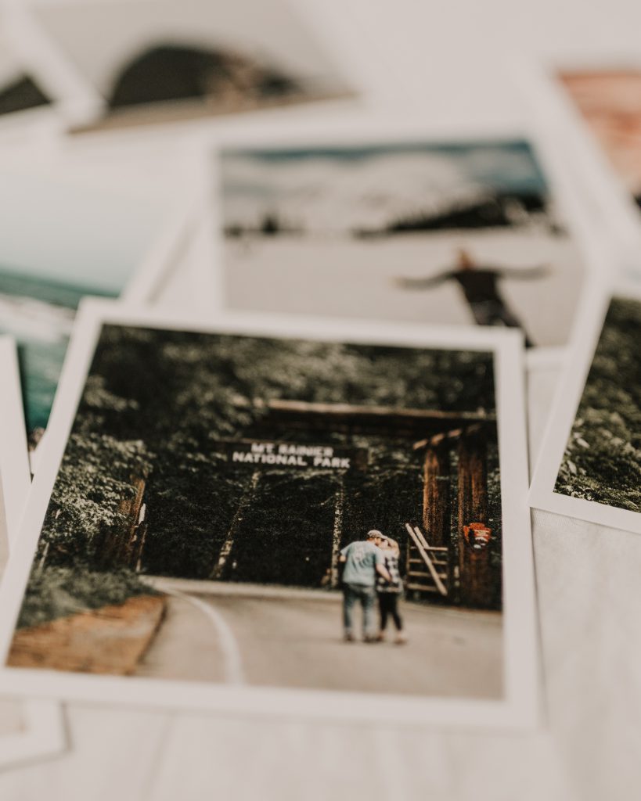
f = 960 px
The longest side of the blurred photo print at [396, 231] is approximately 3.8 inches.
